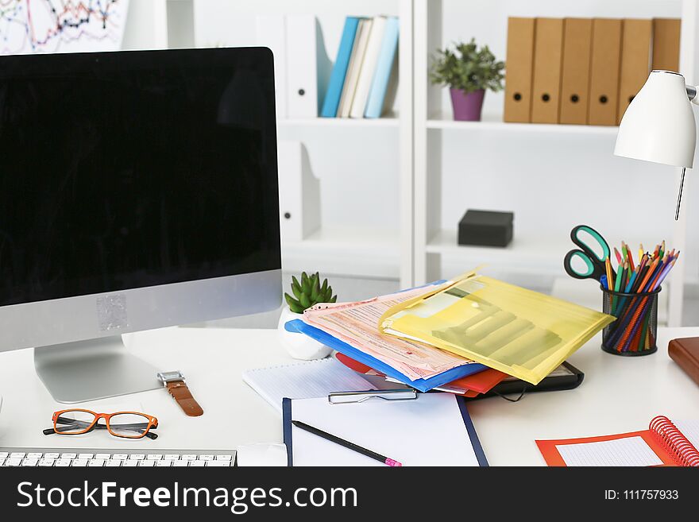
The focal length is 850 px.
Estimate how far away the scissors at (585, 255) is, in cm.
138.8
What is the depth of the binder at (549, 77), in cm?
253.9
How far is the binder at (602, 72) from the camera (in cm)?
249.6
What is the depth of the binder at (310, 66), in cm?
273.0
